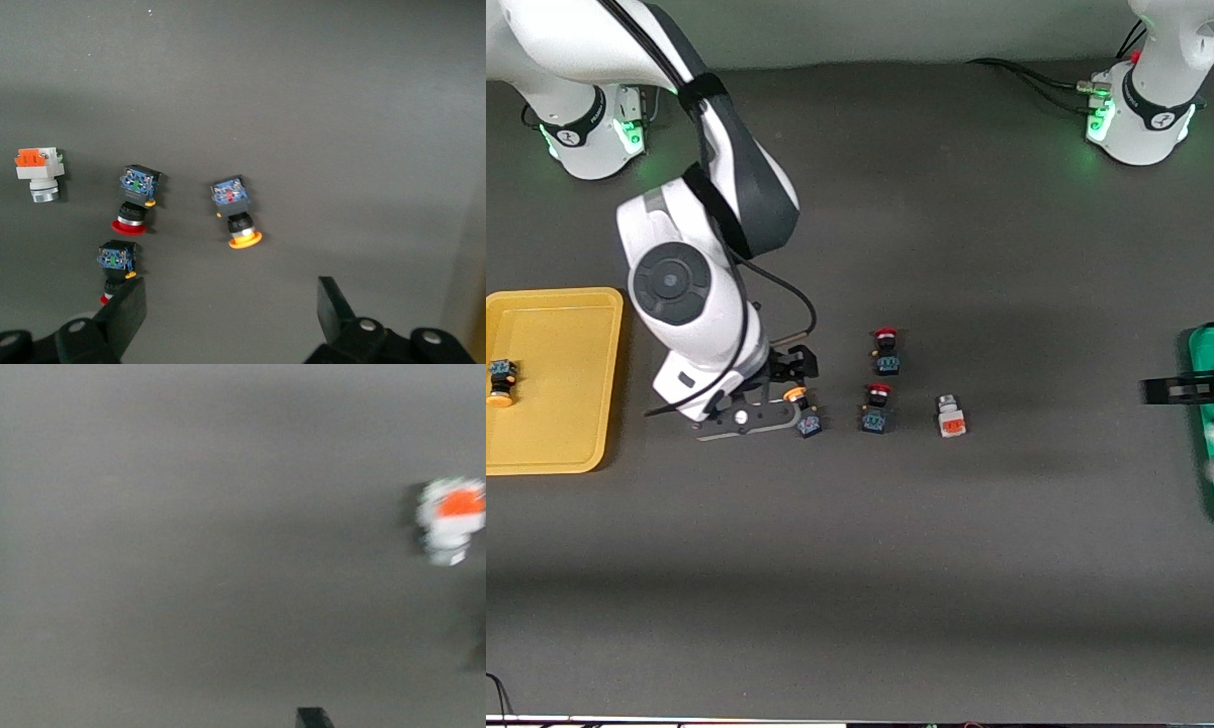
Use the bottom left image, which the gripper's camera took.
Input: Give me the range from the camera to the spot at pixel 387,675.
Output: approximately 54.5 cm
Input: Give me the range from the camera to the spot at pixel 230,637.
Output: approximately 50.3 cm
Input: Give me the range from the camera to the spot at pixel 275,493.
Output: approximately 44.5 cm
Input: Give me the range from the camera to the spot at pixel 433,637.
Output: approximately 53.0 cm
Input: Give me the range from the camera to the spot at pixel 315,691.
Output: approximately 54.3 cm
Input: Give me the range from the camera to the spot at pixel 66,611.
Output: approximately 46.9 cm
